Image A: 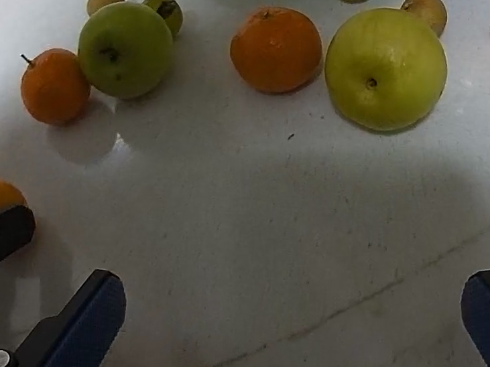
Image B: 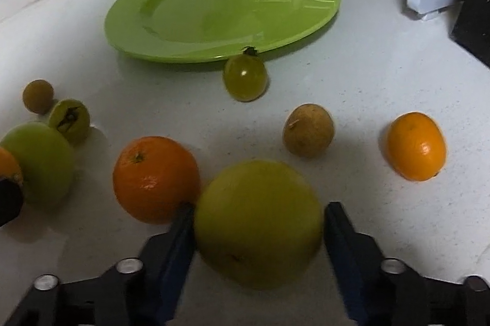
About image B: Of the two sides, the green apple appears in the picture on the left.
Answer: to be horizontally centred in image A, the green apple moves left.
